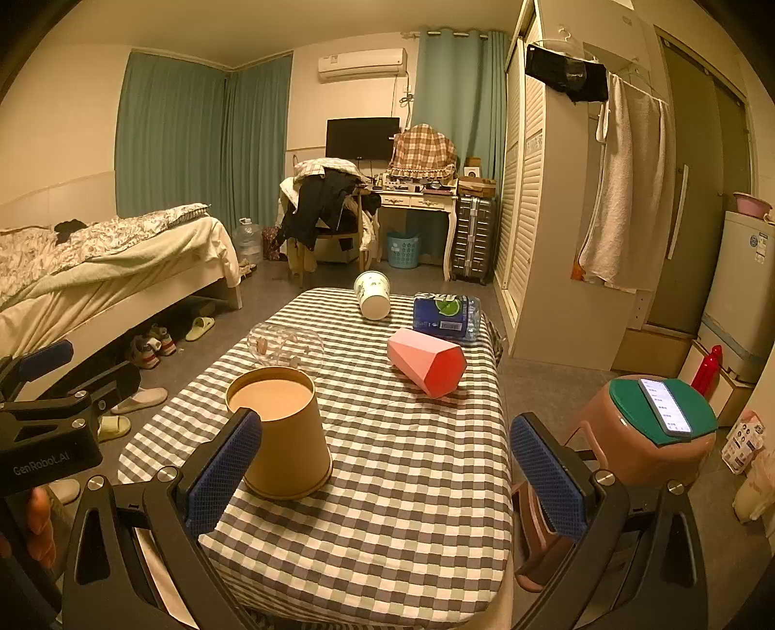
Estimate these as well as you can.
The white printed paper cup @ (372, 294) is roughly 62 millimetres across.
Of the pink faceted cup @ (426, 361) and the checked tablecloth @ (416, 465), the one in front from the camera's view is the checked tablecloth.
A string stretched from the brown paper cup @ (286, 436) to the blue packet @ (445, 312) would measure 333 millimetres.
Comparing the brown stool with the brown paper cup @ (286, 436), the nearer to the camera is the brown paper cup.
